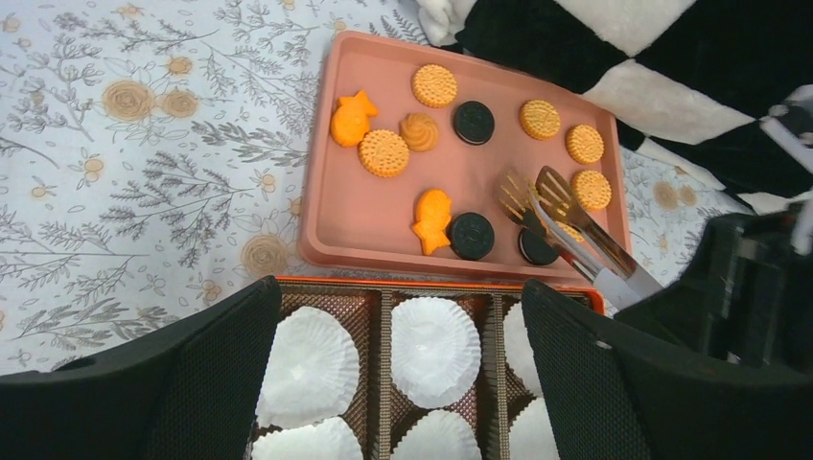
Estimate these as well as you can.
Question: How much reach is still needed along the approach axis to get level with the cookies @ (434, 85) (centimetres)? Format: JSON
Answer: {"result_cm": 31.1}

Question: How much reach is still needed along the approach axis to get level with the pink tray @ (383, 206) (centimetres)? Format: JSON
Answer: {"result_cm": 19.0}

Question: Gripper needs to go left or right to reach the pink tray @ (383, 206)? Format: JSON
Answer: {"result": "left"}

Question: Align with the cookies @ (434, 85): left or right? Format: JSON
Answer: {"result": "right"}

